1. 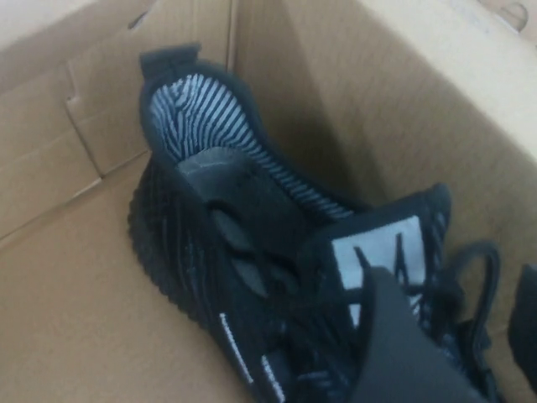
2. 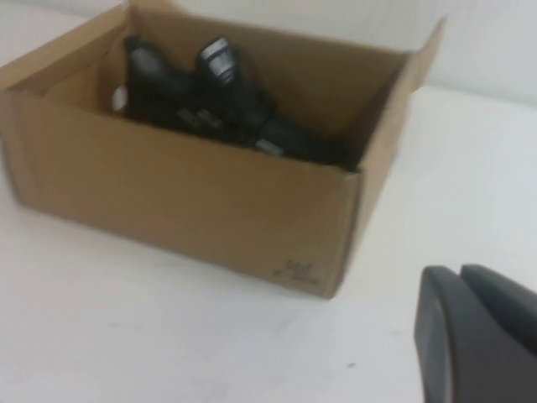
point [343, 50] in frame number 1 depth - 18 centimetres
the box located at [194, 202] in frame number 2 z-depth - 38 centimetres
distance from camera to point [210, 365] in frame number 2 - 35 centimetres
